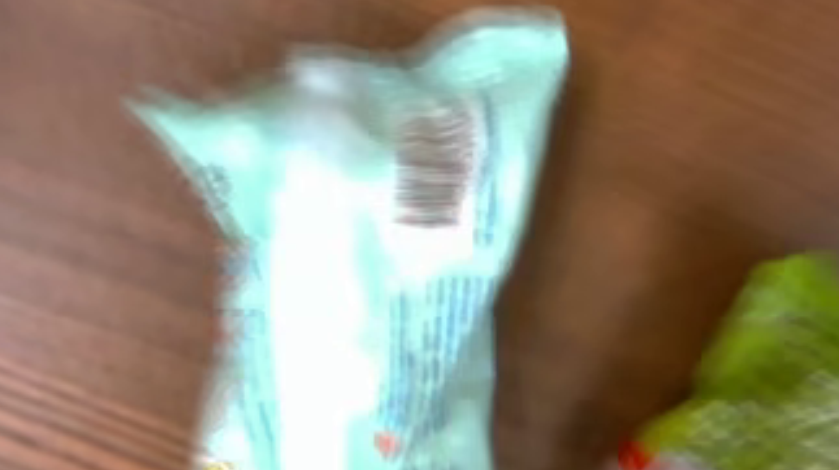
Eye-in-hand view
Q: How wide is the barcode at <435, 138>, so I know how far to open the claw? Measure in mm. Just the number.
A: 14
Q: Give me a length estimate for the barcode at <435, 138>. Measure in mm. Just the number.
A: 22
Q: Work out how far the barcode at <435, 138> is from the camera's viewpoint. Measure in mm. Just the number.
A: 156
